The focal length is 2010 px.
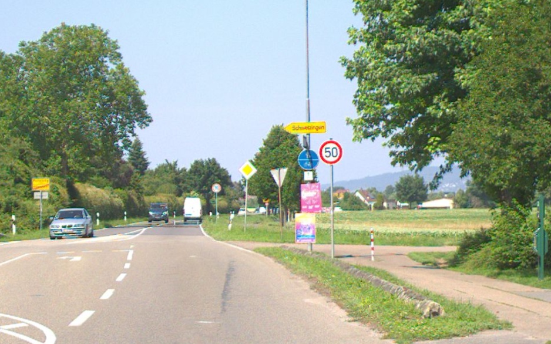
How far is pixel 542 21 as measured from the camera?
41209 millimetres

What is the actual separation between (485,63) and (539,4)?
195 inches

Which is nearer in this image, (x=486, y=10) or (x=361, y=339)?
(x=361, y=339)

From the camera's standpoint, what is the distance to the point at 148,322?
24.3 metres

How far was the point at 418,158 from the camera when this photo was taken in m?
55.3

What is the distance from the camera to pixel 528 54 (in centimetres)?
4173

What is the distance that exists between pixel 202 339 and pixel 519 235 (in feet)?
93.7

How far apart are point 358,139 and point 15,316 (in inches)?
941

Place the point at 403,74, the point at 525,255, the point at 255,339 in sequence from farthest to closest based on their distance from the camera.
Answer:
the point at 403,74, the point at 525,255, the point at 255,339

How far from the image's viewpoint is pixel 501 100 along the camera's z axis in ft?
141

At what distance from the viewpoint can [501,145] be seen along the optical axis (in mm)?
42582

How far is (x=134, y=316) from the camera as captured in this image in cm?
2538

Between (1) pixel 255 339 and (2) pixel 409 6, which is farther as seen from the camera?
(2) pixel 409 6

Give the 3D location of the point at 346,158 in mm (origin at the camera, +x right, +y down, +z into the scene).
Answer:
(1702, -310, 48368)

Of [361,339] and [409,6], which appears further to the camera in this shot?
[409,6]

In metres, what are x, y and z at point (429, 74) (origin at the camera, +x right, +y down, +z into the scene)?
(3.92, -2.46, 51.41)

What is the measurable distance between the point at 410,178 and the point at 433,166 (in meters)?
5.60

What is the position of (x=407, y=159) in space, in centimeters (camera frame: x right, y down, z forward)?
(373, -33, 5660)

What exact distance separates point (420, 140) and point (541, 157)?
1198 centimetres

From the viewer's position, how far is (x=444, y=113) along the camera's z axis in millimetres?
52907

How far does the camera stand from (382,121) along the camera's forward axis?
53343 mm

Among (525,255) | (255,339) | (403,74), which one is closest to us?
(255,339)

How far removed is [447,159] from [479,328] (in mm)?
30632
